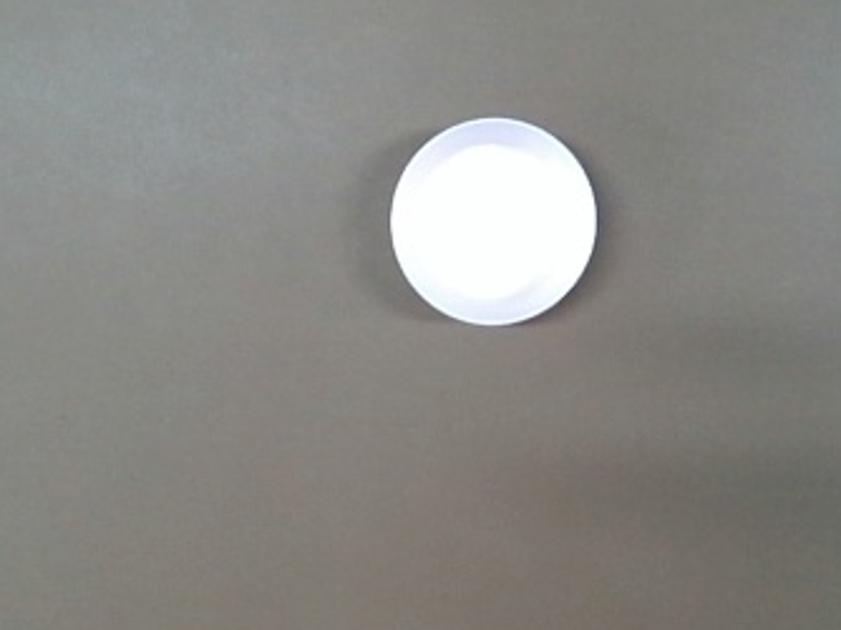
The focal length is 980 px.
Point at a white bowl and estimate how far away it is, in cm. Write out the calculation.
Pixel: (494, 212)
Opposite edges: (391, 221), (595, 221)
Size in the image = 595 - 391 = 204 px
Physical size ≈ 12.2 cm
Depth = focal length × physical size / size in the image = 980 × 12.2 / 204 = 58.6 cm
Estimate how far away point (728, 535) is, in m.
0.633
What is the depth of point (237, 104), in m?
0.606
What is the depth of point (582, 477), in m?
0.632
